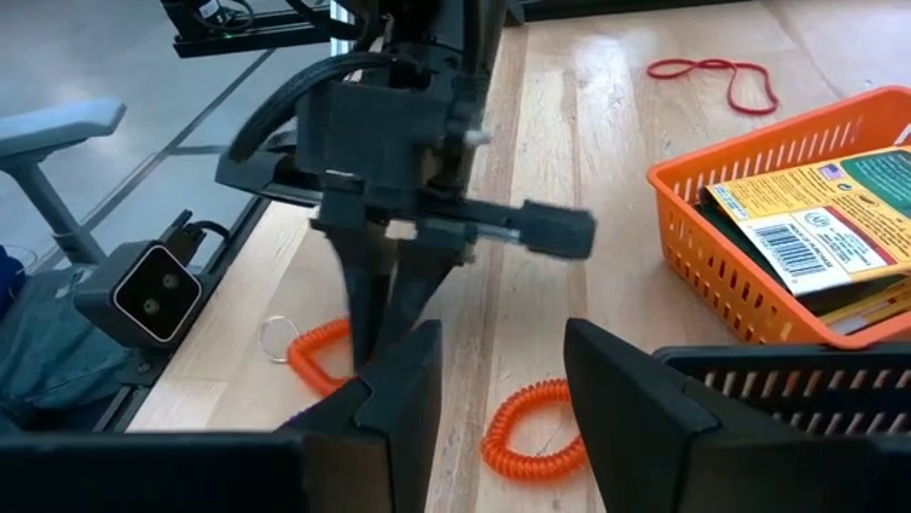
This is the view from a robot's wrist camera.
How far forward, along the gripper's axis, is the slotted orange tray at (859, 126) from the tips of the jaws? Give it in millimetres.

About 170mm, forward only.

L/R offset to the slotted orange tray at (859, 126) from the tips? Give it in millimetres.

It's 214mm to the right.

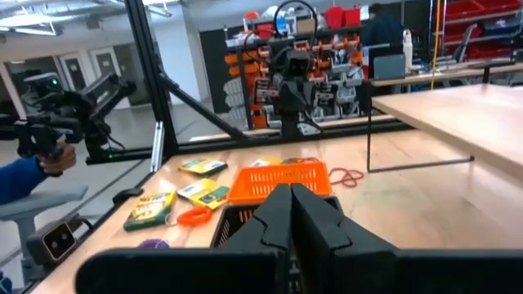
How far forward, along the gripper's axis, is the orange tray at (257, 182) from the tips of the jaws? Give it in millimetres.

About 332mm, forward only.

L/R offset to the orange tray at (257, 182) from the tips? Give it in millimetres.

It's 19mm to the left.

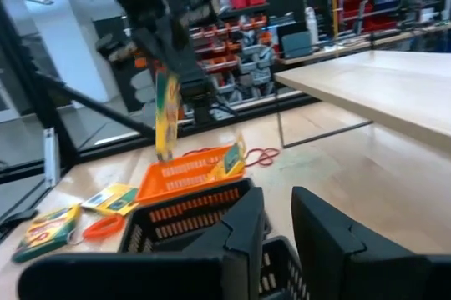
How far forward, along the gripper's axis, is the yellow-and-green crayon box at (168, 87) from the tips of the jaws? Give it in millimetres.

About 277mm, forward only.

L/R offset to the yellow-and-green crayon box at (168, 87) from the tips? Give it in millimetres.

It's 119mm to the left.

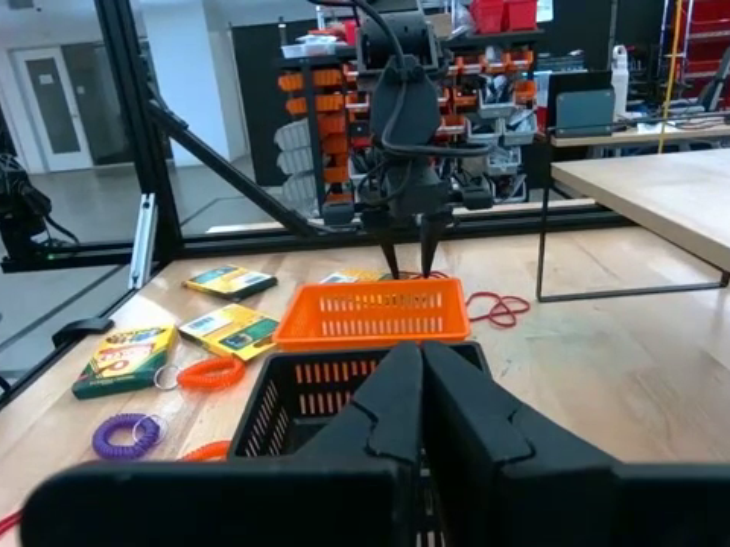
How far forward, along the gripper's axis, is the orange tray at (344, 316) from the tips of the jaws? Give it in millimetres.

About 335mm, forward only.

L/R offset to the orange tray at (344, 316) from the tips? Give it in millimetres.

It's 32mm to the left.

